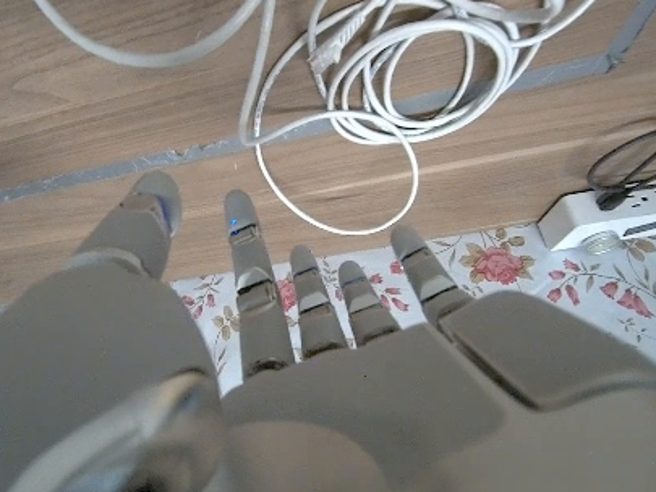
Prompt: Find a white power strip. Give the pixel, then the depth in centimetres.
Response: (x=617, y=216), 51.2 cm

Prompt: Depth reading at the spot at pixel (x=358, y=224)? Answer in centimetres. Leave out the unit.
Response: 50.9

Prompt: Say whether the spot at pixel (x=431, y=67) sits closer to the lens than the spot at pixel (x=311, y=190) does. (yes/no)
Response: Yes.

Prompt: I'd like to know the distance between the spot at pixel (x=285, y=110) and the ruler at (x=508, y=126). Answer in centimetres. Leave out the unit.
Response: Ruler not visible.

